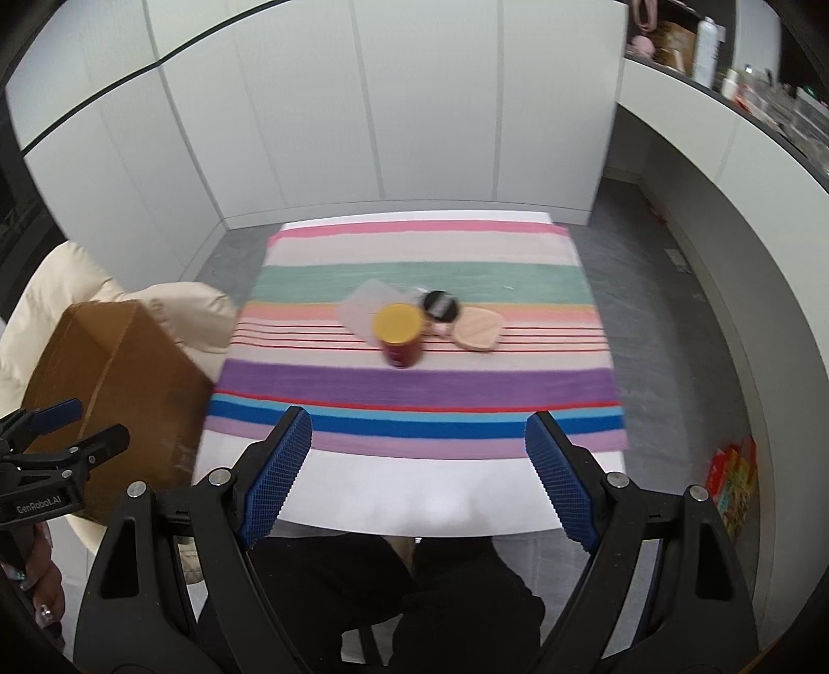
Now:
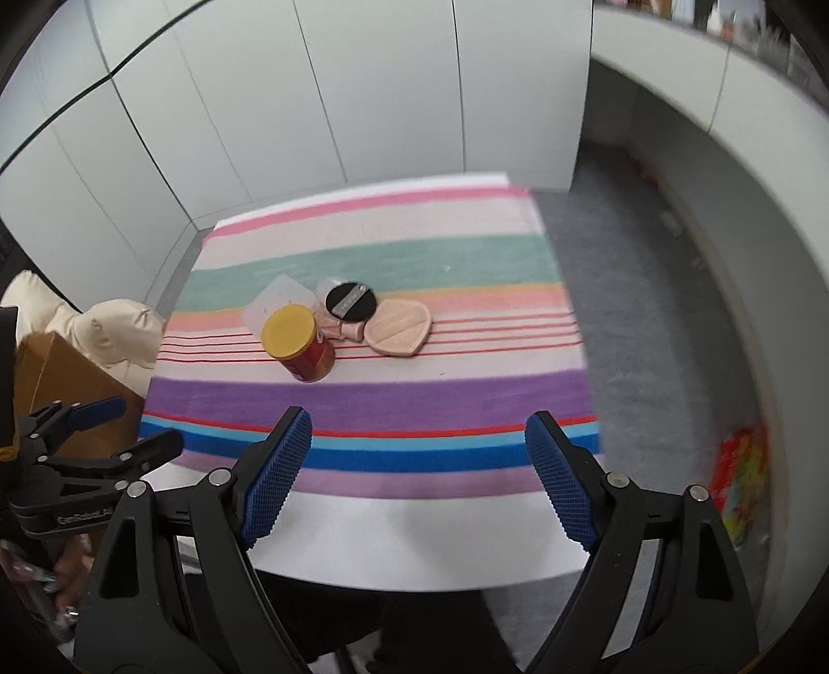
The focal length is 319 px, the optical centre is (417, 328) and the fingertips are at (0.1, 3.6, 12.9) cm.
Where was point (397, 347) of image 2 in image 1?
[479, 344]
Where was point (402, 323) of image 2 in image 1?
[481, 326]
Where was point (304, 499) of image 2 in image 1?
[397, 462]
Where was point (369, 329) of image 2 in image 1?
[457, 329]
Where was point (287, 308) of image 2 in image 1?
[397, 305]
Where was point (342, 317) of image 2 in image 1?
[438, 317]
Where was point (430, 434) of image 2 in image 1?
[506, 410]
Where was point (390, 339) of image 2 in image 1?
[473, 337]
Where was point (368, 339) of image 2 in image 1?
[456, 336]
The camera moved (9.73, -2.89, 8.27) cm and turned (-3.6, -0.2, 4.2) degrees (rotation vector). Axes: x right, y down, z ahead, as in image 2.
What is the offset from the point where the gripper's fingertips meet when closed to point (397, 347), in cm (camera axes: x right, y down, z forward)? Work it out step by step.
Match in image 1: (479, 344)
Lens distortion: small
Corrected for the turn = (479, 344) rotated by (3.6, 0.2, -4.2) degrees = (480, 319)
Parallax in x = 480 − 397 = 83 px
Pixels from centre = 480 − 417 = 63 px
Depth = (focal length × move right − pixels from centre × move ahead) / parallax = (319 × 9.73 − 63 × 8.27) / 83 = (3103.87 − 521.01) / 83 = 2582.86 / 83 = 31.1 cm
Right of the camera = (x − centre x) × depth / focal length = (397 − 417) × 31.1 / 319 = -1.9 cm
Down from the camera = (y − centre y) × depth / focal length = (347 − 328) × 31.1 / 319 = 1.9 cm
From the fingertips = (right, down, depth) − fingertips = (-1.9, 1.9, 31.1) − (0.1, 3.6, 12.9) = (-2.0, -1.7, 18.2) cm
Between the fingers? no
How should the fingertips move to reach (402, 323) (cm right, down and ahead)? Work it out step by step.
Match in image 1: (481, 326)
Lens distortion: small
Corrected for the turn = (481, 326) rotated by (3.6, 0.2, -4.2) degrees = (481, 301)
Parallax in x = 481 − 402 = 79 px
Pixels from centre = 481 − 417 = 64 px
Depth = (focal length × move right − pixels from centre × move ahead) / parallax = (319 × 9.73 − 64 × 8.27) / 79 = (3103.87 − 529.28) / 79 = 2574.59 / 79 = 32.6 cm
Right of the camera = (x − centre x) × depth / focal length = (402 − 417) × 32.6 / 319 = -1.5 cm
Down from the camera = (y − centre y) × depth / focal length = (323 − 328) × 32.6 / 319 = -0.5 cm
From the fingertips = (right, down, depth) − fingertips = (-1.5, -0.5, 32.6) − (0.1, 3.6, 12.9) = (-1.6, -4.1, 19.7) cm
Between the fingers? no
